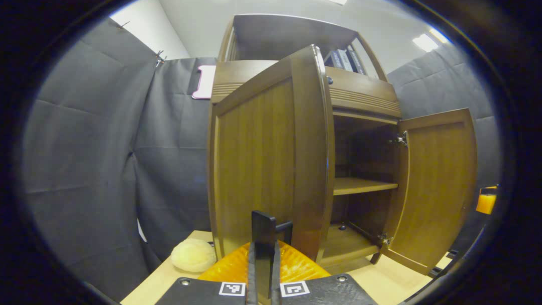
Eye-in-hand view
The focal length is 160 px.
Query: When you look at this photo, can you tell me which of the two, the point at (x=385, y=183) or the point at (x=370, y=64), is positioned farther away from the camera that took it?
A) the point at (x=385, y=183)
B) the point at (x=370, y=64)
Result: B
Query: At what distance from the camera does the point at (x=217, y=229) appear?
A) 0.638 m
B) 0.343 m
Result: B
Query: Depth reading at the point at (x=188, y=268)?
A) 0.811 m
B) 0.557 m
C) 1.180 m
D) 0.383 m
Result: D
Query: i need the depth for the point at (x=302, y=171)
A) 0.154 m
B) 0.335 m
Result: A
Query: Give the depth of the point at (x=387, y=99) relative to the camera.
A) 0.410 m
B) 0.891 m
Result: A
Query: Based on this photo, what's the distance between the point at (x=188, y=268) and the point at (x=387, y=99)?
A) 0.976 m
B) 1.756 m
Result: A
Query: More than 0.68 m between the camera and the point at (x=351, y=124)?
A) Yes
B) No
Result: B
